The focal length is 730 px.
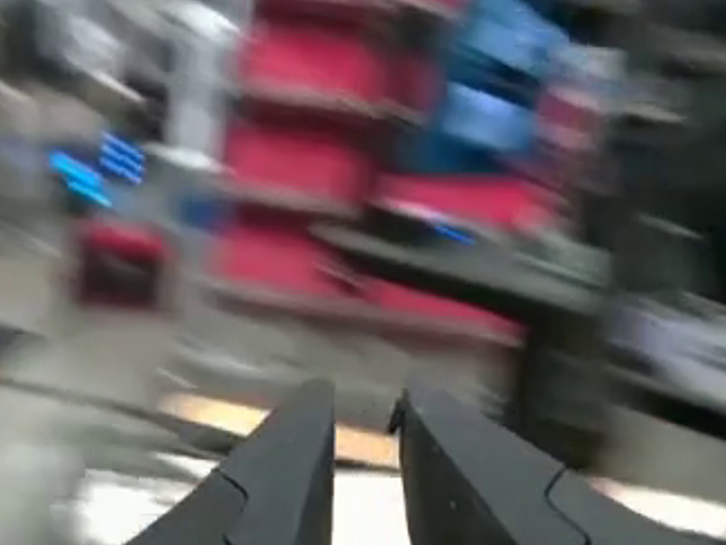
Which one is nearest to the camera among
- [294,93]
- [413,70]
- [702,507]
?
[702,507]

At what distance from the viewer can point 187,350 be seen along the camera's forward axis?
2.648 meters

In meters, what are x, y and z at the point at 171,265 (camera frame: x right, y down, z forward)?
(-0.872, -0.030, 3.240)

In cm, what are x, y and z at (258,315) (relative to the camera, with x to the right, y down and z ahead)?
(-39.4, 16.0, 270.7)

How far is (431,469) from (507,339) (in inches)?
41.71

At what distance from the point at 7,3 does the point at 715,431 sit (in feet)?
12.932

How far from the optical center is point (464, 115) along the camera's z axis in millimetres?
1193

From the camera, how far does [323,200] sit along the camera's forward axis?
2.411m

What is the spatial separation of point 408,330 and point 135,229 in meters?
1.399

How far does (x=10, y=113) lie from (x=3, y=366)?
6.268ft

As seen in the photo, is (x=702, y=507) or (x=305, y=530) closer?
(x=305, y=530)

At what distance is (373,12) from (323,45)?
0.197 m

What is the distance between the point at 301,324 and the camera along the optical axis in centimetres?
269.1

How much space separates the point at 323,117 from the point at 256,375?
91.6cm

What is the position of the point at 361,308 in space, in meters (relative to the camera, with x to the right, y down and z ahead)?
(-0.009, 0.130, 2.639)

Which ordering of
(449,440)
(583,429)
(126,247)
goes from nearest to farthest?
(449,440), (583,429), (126,247)

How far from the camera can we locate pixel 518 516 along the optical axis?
64mm

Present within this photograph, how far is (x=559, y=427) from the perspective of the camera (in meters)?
0.663

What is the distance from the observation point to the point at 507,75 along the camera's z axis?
1279 millimetres

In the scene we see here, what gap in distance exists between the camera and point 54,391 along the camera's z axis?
94.30 inches

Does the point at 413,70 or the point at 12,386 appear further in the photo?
the point at 12,386

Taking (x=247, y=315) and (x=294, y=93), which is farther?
(x=247, y=315)

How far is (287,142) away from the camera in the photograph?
7.921 ft
